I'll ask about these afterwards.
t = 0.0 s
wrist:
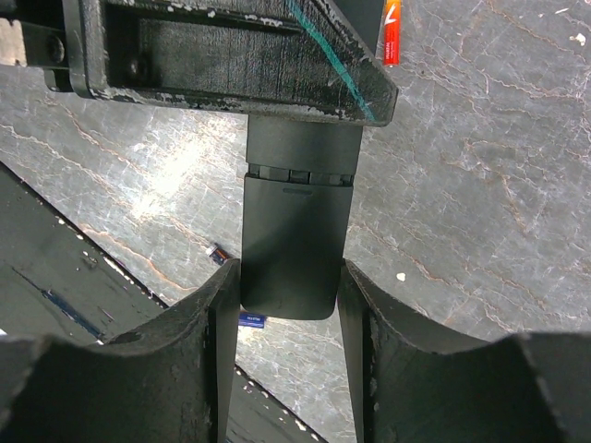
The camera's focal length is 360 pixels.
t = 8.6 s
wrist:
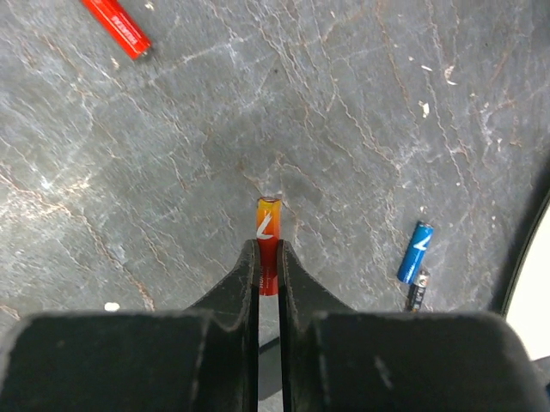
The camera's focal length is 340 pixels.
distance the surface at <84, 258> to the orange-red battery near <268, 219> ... 8.7 centimetres
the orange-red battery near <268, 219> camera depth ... 13.9 centimetres
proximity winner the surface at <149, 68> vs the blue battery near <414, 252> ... the surface at <149, 68>
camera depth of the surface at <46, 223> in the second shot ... 14.1 centimetres
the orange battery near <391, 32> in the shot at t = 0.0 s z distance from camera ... 24.0 centimetres
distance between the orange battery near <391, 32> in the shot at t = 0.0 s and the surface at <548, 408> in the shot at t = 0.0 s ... 25.7 centimetres
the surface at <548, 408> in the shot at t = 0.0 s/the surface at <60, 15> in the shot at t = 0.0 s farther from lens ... the surface at <60, 15> in the shot at t = 0.0 s
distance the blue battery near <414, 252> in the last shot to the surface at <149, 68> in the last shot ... 18.9 centimetres
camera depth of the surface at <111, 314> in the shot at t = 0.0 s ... 30.1 centimetres
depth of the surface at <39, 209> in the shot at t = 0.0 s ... 28.7 centimetres
